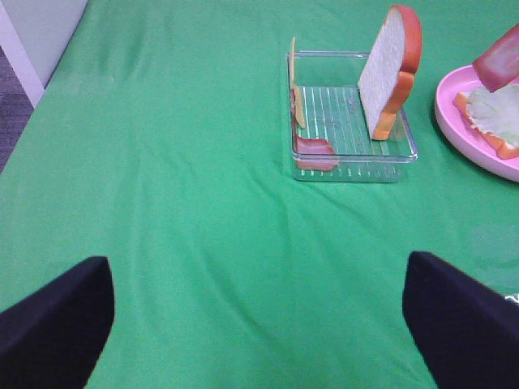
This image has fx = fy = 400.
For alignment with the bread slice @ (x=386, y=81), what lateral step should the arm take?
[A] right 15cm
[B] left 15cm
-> [A] right 15cm
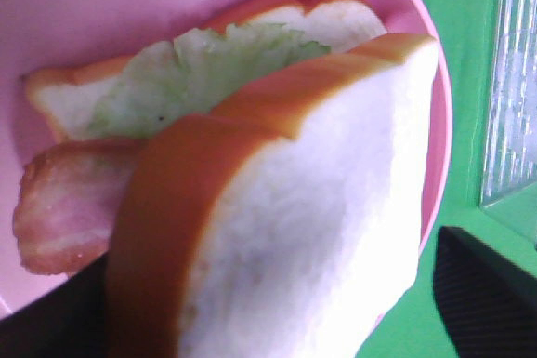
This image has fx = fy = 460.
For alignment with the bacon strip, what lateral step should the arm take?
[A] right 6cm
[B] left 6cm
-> [B] left 6cm
